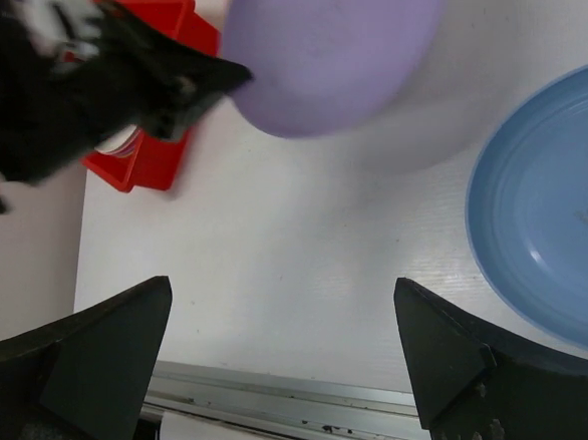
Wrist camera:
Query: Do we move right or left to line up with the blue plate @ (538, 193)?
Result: Hmm, right.
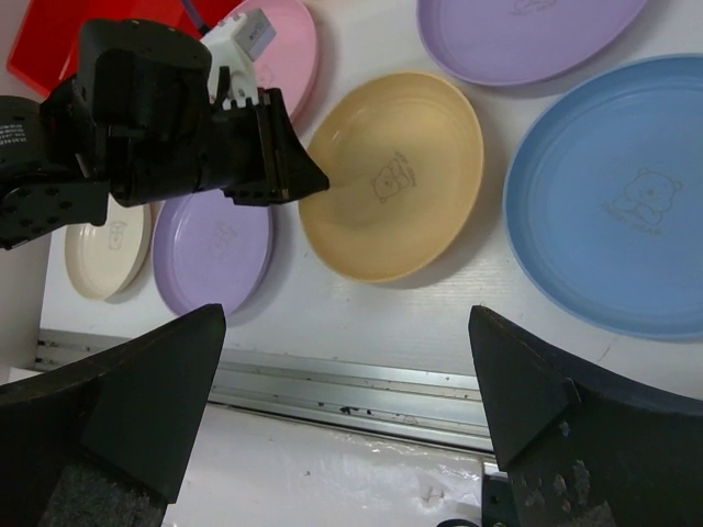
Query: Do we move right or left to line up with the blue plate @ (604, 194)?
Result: Hmm, right.
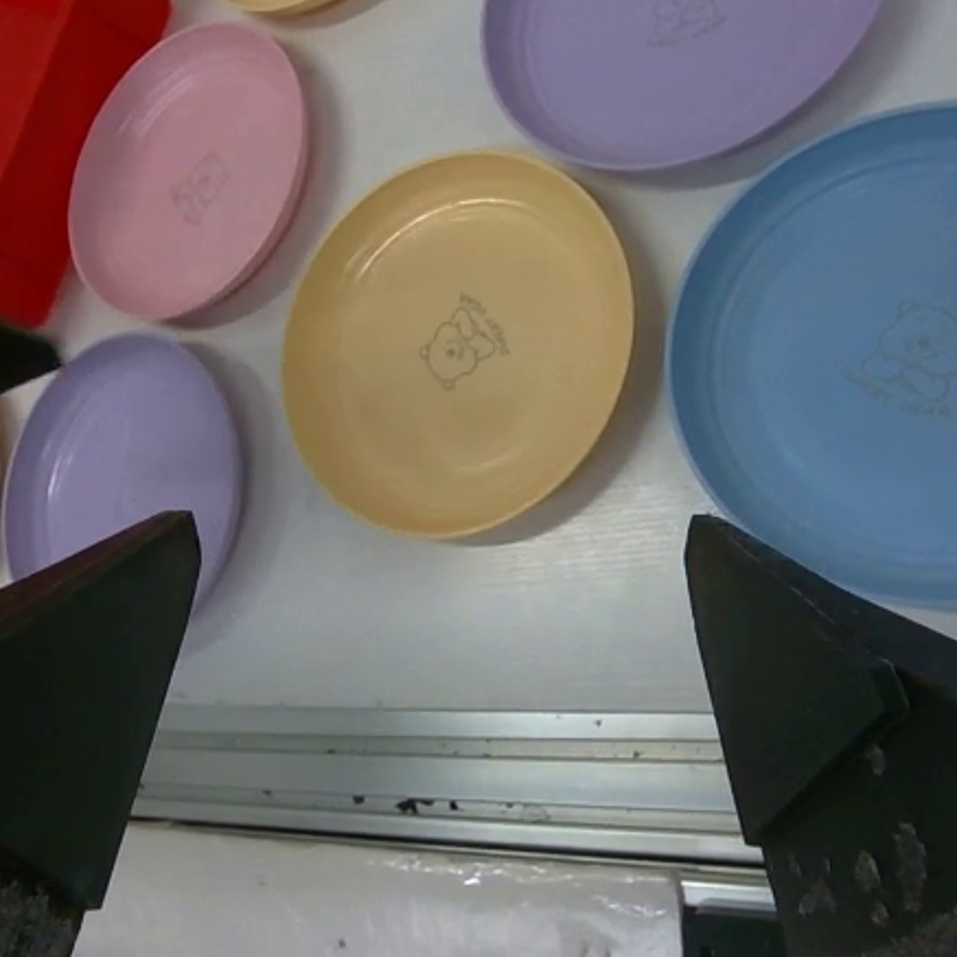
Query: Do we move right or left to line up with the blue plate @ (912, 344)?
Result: Hmm, right.
